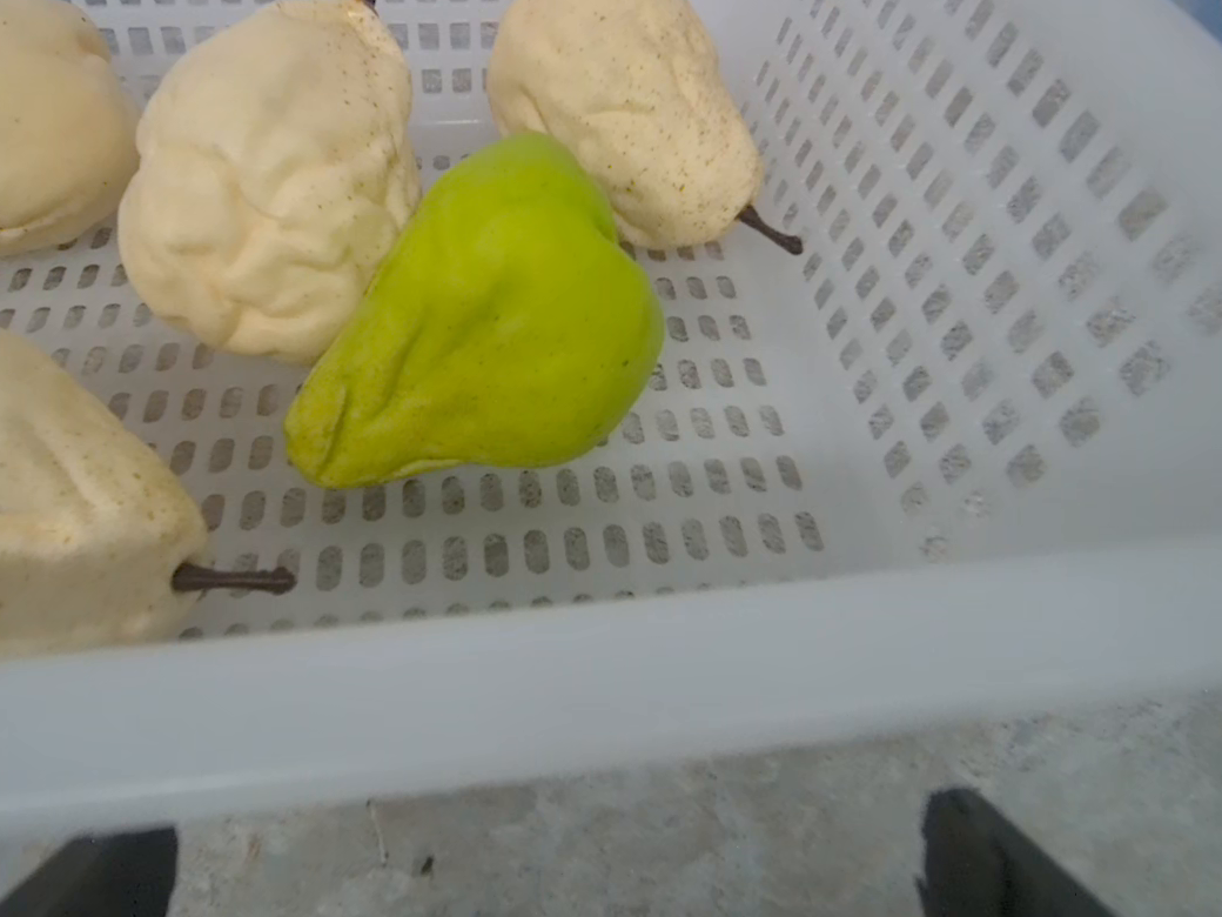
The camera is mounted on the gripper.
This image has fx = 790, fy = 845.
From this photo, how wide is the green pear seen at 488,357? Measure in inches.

My estimate is 2.4 in.

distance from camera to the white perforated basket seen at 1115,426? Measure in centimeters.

Approximately 14.4 cm.

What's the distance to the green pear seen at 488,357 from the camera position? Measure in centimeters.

Close to 16.8 cm.

